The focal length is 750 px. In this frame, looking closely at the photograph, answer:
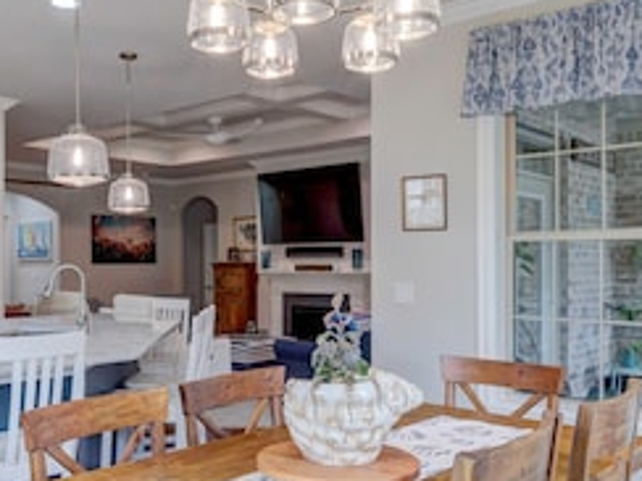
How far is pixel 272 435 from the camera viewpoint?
2.21m

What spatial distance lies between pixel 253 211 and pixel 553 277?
22.8 feet

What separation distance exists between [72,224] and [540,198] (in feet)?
26.4

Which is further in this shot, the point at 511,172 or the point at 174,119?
the point at 174,119

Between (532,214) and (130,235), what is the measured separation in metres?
8.03

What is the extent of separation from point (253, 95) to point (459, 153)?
9.14 ft

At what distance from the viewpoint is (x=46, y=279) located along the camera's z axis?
978cm

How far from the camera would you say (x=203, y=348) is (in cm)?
352

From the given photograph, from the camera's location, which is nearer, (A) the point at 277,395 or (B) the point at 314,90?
(A) the point at 277,395

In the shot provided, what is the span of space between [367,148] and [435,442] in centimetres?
664

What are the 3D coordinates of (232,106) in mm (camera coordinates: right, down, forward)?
(-830, -1202, 6775)

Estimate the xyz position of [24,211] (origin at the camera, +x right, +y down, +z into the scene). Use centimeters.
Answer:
(-393, -37, 952)

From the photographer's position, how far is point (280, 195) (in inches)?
360

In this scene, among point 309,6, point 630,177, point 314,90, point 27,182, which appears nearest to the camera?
point 309,6

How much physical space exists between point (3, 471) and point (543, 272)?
270cm

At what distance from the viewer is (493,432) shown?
7.74 feet

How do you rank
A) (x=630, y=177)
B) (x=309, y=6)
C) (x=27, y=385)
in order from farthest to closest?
(x=630, y=177) > (x=27, y=385) > (x=309, y=6)

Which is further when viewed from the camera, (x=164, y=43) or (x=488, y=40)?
(x=164, y=43)

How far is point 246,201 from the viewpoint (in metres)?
10.5

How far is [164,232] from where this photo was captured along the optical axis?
36.9 ft

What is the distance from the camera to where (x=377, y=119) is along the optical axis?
4283 mm

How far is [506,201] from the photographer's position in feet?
12.9

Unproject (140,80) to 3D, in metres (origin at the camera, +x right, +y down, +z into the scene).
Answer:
(-1.36, -1.18, 5.48)
